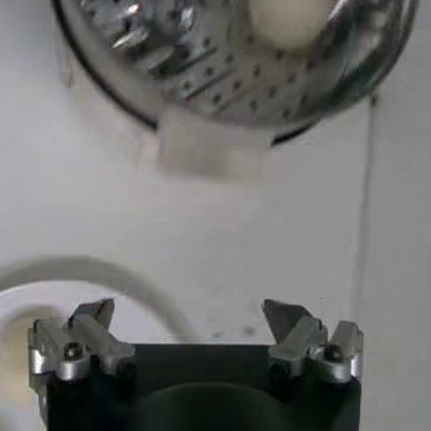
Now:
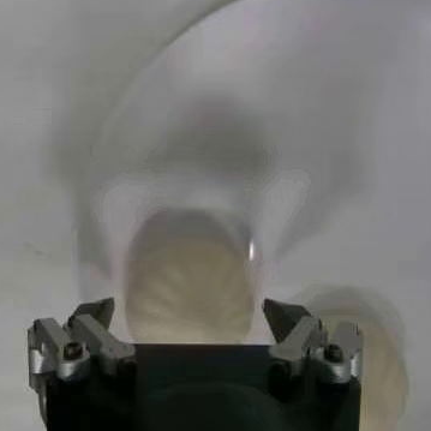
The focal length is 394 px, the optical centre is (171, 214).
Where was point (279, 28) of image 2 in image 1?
[49, 292]
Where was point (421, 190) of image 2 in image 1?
hidden
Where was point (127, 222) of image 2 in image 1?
out of view
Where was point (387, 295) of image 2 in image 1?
out of view
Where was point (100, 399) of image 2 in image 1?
on the gripper
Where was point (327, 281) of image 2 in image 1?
out of view
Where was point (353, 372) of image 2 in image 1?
on the gripper
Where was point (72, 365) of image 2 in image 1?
on the gripper
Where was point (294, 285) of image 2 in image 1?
out of view
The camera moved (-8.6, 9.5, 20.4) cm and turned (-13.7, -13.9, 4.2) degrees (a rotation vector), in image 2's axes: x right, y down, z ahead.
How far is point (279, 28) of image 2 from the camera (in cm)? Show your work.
Same point in image 1: (49, 292)
Lens distortion: small
Without the rotation = (49, 292) rotated by (13.7, 13.9, -4.2) degrees = (152, 200)
Shift in y = 200 - 28 = 172 px
Pixels from centre = 200 - 214 = -14 px
Depth = (focal length · move down - pixels from centre · move ahead) / shift = (394 · 9.5 - (-14) · 20.4) / 172 = (3743 - (-285.6)) / 172 = 4028.6 / 172 = 23.4 cm
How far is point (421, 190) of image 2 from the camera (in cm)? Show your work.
Same point in image 1: hidden, so can't triangulate
Depth ≈ 25.6 cm
